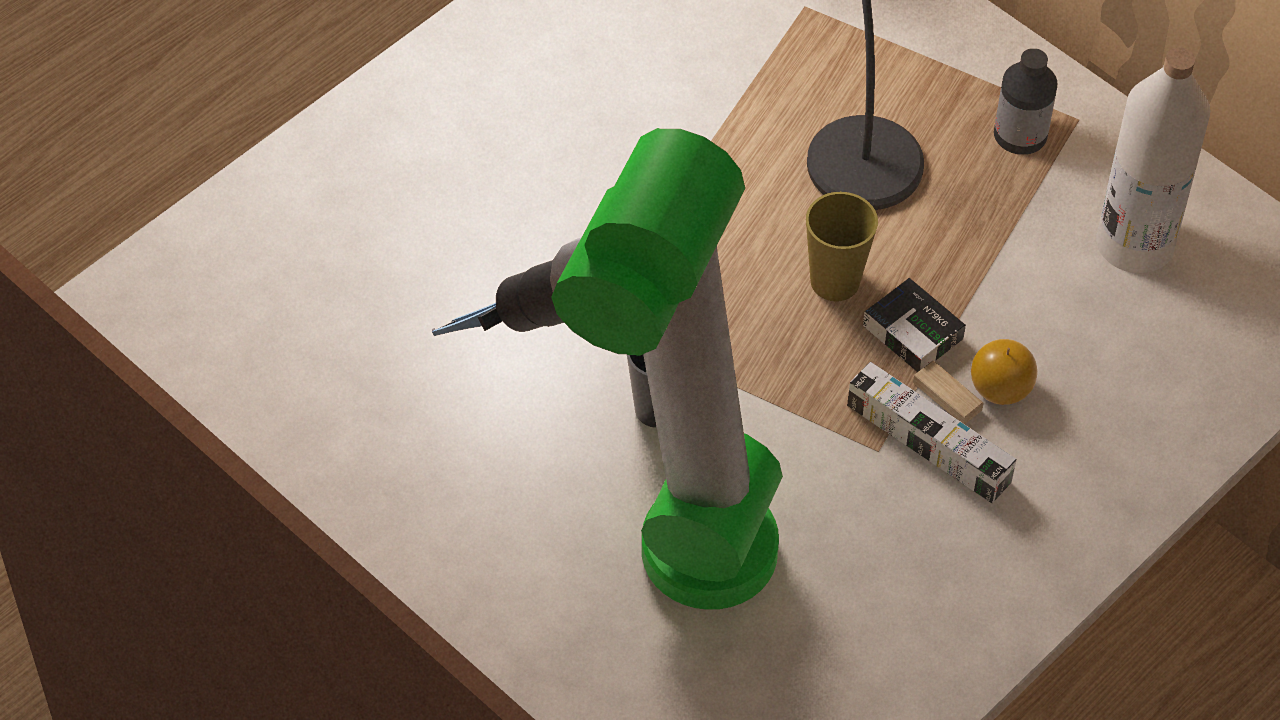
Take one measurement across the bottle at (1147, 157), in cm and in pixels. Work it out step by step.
True span ≈ 8.6 cm
Endpoints: (1116, 150), (1195, 169)
Span in pixels = sqrt((1195 - 1116)^2 + (169 - 150)^2) = 81 px
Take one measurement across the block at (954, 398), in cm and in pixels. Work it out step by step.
True span ≈ 7.7 cm
Endpoints: (921, 370), (975, 415)
Span in pixels = sqrt((975 - 921)^2 + (415 - 370)^2) = 70 px
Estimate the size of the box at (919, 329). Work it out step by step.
True span ≈ 9.2 cm
Endpoints: (883, 298), (945, 351)
Span in pixels = sqrt((945 - 883)^2 + (351 - 298)^2) = 82 px
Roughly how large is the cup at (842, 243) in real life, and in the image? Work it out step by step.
True span ≈ 12.0 cm
Endpoints: (842, 192), (842, 300)
Span in pixels = 300 - 192 = 108 px
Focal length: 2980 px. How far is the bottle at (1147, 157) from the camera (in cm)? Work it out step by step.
Distance from the camera = focal length * true span / span in pixels = 2980 * 8.6 / 81 = 316.4 cm
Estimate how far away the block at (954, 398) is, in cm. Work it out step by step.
Distance from the camera = focal length * true span / span in pixels = 2980 * 7.7 / 70 = 327.8 cm
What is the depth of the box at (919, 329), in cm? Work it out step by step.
Distance from the camera = focal length * true span / span in pixels = 2980 * 9.2 / 82 = 334.3 cm
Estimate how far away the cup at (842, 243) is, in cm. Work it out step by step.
Distance from the camera = focal length * true span / span in pixels = 2980 * 12.0 / 108 = 331.1 cm
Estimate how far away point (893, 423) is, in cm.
315.2
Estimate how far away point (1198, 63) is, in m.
3.52
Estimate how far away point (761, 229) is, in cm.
333.0
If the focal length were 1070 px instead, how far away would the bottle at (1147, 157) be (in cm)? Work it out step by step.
Distance from the camera = focal length * true span / span in pixels = 1070 * 8.6 / 81 = 113.6 cm
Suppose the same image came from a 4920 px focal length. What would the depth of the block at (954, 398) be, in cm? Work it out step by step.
Distance from the camera = focal length * true span / span in pixels = 4920 * 7.7 / 70 = 541.2 cm
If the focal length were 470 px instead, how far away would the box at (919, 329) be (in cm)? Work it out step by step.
Distance from the camera = focal length * true span / span in pixels = 470 * 9.2 / 82 = 52.7 cm
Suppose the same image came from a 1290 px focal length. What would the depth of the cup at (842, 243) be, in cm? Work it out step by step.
Distance from the camera = focal length * true span / span in pixels = 1290 * 12.0 / 108 = 143.3 cm
